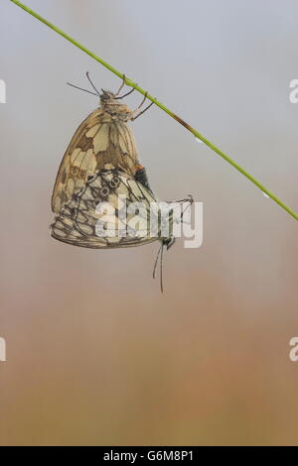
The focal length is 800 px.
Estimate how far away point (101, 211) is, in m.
0.192
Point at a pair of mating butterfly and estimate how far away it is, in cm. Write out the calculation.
Location: (102, 178)
Opposite edges: (102, 246), (106, 91)
Size in the image = sqrt((106 - 102)^2 + (246 - 91)^2) = 155 px
Physical size: about 3.7 cm
Depth = focal length * physical size / size in the image = 800 * 3.7 / 155 = 19.1 cm
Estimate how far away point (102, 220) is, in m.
0.191
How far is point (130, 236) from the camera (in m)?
0.189
